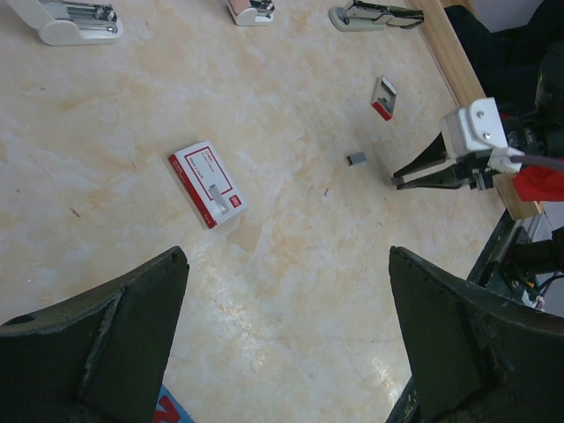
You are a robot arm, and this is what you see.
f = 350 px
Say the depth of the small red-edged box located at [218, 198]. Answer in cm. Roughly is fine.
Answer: 29 cm
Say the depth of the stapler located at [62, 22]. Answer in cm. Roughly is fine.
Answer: 24 cm
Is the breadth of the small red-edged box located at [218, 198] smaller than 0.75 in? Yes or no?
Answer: no
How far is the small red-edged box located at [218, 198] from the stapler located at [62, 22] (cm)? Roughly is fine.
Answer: 17 cm
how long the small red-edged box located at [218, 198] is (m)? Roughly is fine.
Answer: 0.07 m
